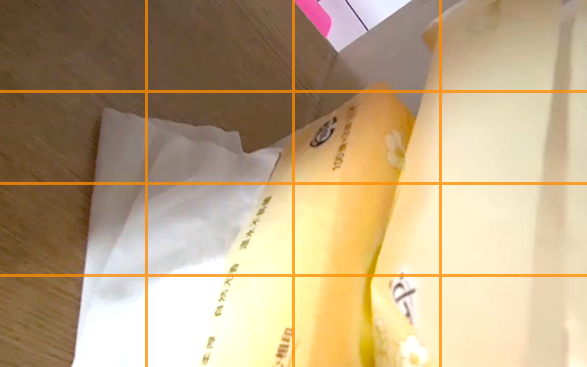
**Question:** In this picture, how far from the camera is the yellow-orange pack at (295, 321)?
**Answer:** Maybe 108 millimetres.

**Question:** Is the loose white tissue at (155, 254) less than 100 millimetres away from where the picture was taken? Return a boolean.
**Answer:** false

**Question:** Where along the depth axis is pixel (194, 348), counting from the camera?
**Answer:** I'd say 133 millimetres.

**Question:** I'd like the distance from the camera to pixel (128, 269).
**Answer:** That's 161 millimetres.

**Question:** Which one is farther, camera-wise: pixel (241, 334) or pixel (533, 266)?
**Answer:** That would be pixel (241, 334).

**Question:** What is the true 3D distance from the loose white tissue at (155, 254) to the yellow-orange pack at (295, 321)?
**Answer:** Close to 68 millimetres.

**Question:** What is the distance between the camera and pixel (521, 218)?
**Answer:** I'd say 79 millimetres.

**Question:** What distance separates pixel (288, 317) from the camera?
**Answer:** Close to 110 millimetres.

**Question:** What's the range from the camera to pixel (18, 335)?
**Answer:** Looks like 165 millimetres.

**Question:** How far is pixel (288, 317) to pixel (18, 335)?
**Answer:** Roughly 108 millimetres.

